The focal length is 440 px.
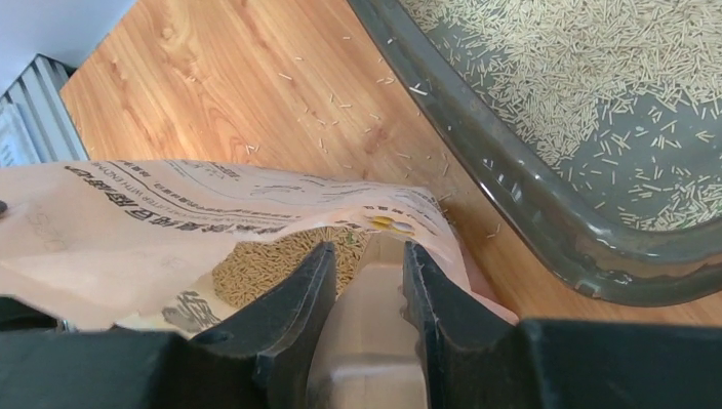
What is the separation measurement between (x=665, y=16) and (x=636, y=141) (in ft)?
0.281

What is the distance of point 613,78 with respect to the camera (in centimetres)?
30.3

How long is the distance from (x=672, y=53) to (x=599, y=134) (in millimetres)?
68

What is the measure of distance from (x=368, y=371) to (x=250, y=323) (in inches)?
0.93

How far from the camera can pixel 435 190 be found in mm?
352

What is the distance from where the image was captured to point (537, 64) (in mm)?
324

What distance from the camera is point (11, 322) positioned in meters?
0.348

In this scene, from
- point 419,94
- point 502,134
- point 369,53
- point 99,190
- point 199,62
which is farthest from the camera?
point 199,62

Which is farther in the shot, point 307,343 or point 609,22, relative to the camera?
point 609,22

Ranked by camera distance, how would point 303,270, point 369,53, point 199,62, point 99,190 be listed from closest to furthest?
point 303,270 < point 99,190 < point 369,53 < point 199,62

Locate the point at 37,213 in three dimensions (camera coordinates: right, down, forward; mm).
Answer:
(-113, 3, 154)

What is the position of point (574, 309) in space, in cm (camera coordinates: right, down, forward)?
(15.1, 7.4, 30.7)

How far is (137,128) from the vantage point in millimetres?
485

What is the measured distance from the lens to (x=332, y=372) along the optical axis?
0.080 metres

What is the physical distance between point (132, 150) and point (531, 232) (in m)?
0.427

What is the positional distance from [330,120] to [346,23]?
0.295ft

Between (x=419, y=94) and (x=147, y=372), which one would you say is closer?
(x=147, y=372)

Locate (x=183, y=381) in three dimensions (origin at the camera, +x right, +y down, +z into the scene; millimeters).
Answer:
(-16, 16, 39)

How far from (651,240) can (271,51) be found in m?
0.357

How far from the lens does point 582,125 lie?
31.0cm

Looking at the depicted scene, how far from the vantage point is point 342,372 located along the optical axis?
7.9cm

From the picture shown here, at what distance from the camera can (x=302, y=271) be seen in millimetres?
116

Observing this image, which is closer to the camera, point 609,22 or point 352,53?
point 609,22
